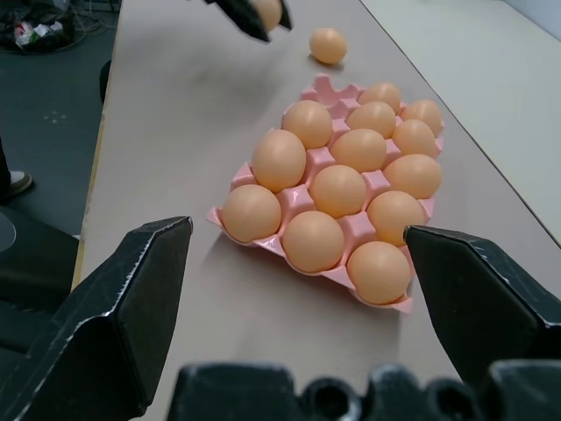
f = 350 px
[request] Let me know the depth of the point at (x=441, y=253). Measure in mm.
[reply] ~83 mm
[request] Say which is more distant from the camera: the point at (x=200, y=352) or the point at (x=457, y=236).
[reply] The point at (x=200, y=352)
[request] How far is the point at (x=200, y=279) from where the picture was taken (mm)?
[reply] ~223 mm
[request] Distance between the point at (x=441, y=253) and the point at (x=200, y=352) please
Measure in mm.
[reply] ~154 mm
